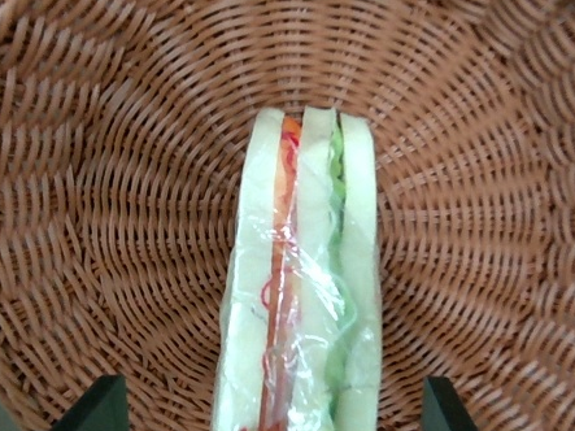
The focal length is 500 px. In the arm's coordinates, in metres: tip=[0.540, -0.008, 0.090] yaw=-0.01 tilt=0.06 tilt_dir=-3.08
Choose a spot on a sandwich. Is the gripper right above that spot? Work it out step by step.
Sandwich: pixel (303, 295)
Going straight down, the gripper lands at: (279, 384)
Gap right in the picture: about 0.009 m
Gap up in the picture: about 0.030 m
Picture right, in the arm's axes = (cos(yaw), sin(yaw)) = (cos(-0.01), sin(-0.01)) = (1.000, -0.010)
Picture up, in the arm's axes = (-sin(yaw), cos(yaw)) = (0.010, 1.000)
Move = gap right * picture right + gap up * picture up = 0.009 * (1.000, -0.010) + 0.030 * (0.010, 1.000) = (0.009, 0.030) m
Target = tip + move = (0.540, -0.008) + (0.009, 0.030) = (0.549, 0.022) m
Distance to move = sqrt(0.009^2 + 0.030^2) = 0.031 m
Lined up (within 0.02 m)? 0.031 >= 0.02, so no
